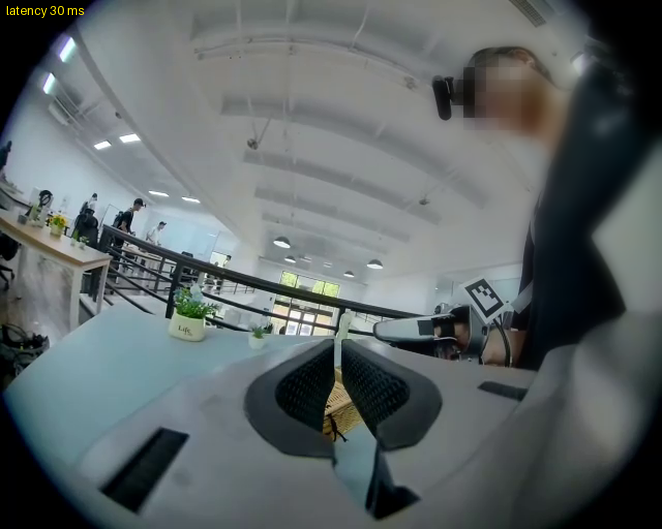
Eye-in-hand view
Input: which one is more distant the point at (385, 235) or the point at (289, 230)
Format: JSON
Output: {"answer": "point at (289, 230)"}
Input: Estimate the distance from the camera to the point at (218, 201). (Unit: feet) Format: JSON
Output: {"answer_ft": 10.0}
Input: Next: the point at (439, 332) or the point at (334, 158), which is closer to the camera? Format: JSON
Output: {"answer": "point at (439, 332)"}
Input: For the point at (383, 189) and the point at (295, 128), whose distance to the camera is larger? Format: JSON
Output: {"answer": "point at (383, 189)"}
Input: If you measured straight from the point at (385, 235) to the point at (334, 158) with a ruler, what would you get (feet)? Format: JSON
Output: {"answer_ft": 9.6}
